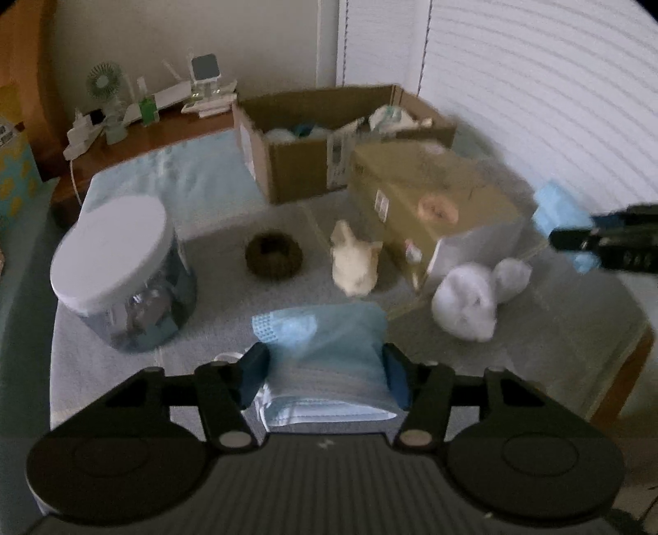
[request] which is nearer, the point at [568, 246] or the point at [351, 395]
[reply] The point at [351, 395].
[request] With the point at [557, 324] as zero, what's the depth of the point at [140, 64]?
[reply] 40.0 cm.
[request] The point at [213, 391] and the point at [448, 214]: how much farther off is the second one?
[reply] 11.1 cm.
